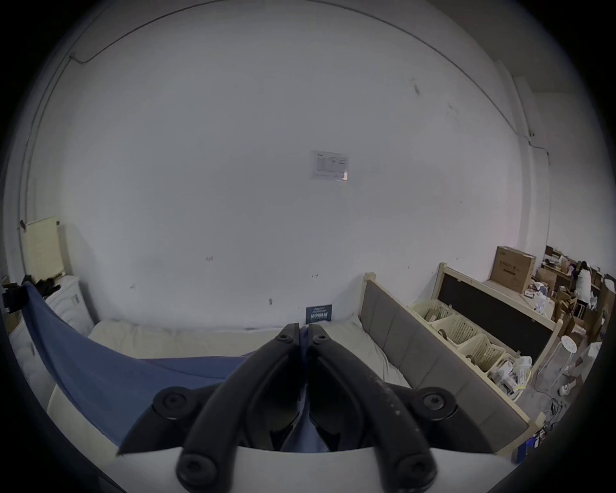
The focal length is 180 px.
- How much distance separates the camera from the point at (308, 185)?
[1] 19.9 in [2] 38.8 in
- 2
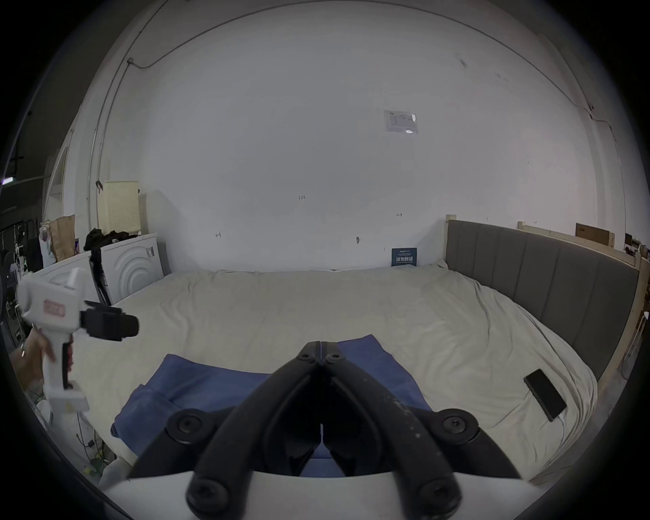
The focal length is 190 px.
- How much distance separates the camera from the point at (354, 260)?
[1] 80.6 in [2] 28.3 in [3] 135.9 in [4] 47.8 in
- 4
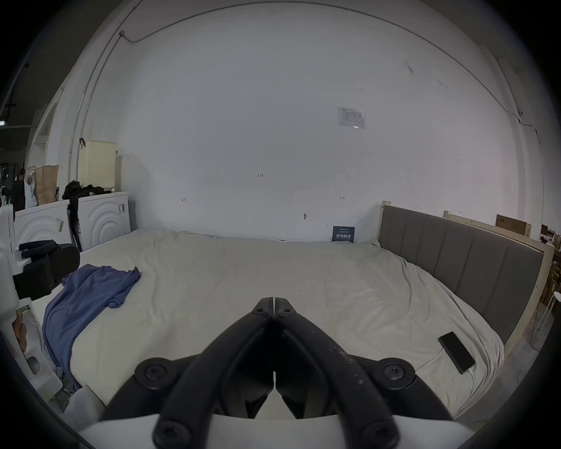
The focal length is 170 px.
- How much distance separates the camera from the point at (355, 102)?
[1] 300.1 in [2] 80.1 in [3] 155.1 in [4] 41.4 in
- 4
